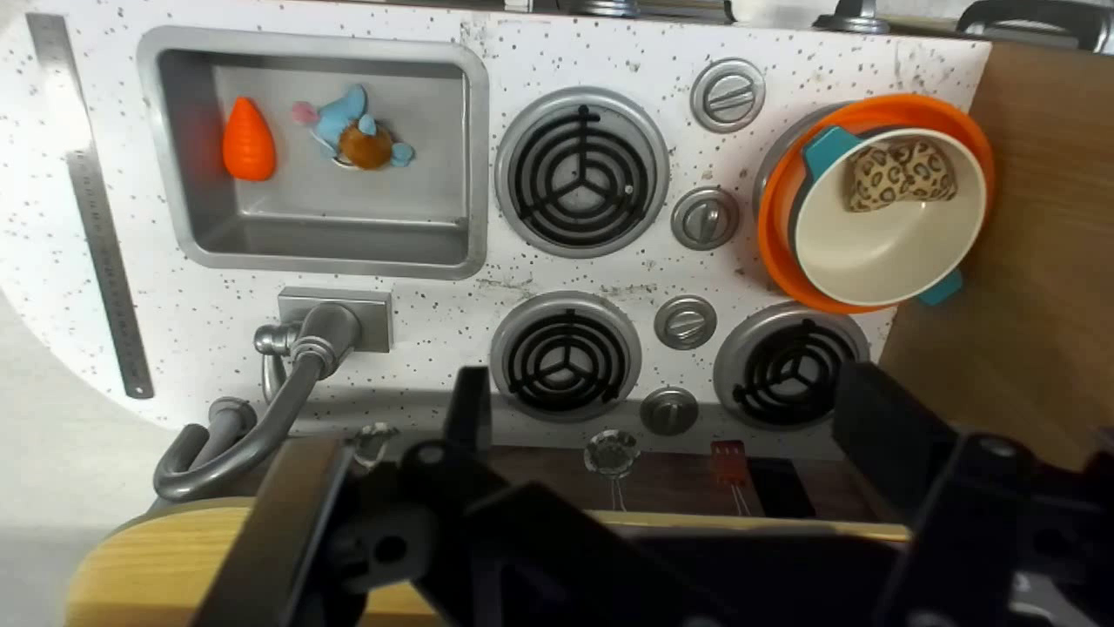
Would the orange carrot-shaped toy have to move rightward in the picture to reach its centre? -> yes
In a left-to-right scan of the image, is the silver faucet met after or before the midpoint? -> before
Is the right half of the image free of the silver faucet? -> yes
If you stood opposite the camera facing the lens, which side is the cream pot near (880, 252) on, left or right? -> left
If the arm's fingers were set just wide enough for the grey sink near (479, 158), would they be too narrow for the orange carrot-shaped toy? -> no
